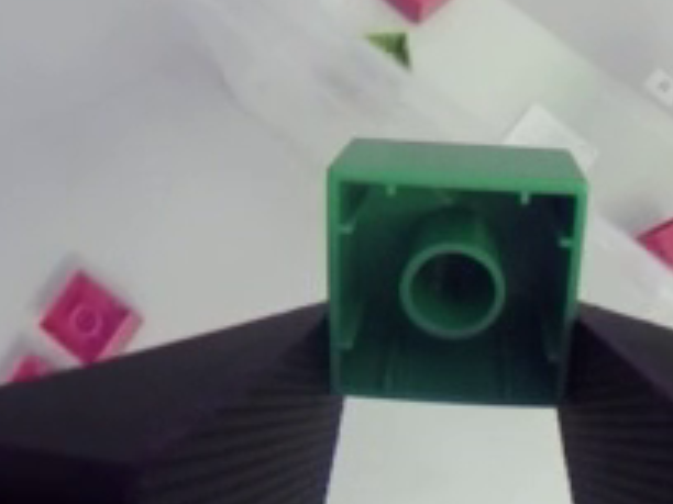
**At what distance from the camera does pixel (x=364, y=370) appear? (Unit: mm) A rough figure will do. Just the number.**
104

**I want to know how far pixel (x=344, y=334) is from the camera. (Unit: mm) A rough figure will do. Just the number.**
101

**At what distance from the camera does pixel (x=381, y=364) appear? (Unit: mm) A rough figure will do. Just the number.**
104

